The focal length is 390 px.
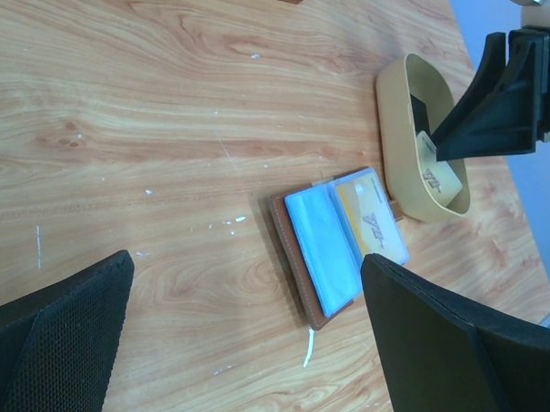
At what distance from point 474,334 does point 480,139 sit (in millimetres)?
353

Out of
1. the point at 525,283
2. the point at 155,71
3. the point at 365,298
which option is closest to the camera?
the point at 365,298

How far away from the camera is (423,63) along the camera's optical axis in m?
0.47

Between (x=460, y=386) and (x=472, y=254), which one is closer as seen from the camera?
(x=460, y=386)

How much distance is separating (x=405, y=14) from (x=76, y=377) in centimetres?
62.9

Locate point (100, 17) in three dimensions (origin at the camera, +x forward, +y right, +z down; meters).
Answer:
(0.254, -0.116, -0.125)

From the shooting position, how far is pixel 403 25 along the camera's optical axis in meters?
0.56

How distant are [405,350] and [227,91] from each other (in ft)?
0.82

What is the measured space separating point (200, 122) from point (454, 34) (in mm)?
587

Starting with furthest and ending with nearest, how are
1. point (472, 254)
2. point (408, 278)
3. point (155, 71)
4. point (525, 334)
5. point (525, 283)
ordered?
1. point (525, 283)
2. point (472, 254)
3. point (155, 71)
4. point (408, 278)
5. point (525, 334)

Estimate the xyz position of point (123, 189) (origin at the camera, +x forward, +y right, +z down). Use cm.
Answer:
(23.1, -9.2, -1.0)

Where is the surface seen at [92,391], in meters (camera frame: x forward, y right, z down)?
(0.108, -0.053, 0.053)

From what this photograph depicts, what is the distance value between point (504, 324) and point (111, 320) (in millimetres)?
109

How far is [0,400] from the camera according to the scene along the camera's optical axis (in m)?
0.07

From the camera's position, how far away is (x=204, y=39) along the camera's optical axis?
0.31 meters

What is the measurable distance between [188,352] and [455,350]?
0.18 meters

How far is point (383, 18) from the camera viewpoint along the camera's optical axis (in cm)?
52.7

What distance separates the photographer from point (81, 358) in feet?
0.33

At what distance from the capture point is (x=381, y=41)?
50.6 centimetres

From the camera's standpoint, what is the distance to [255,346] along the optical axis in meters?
0.26

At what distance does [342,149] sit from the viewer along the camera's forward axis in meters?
0.39

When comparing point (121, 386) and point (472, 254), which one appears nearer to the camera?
point (121, 386)

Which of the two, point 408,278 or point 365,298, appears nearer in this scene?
point 408,278
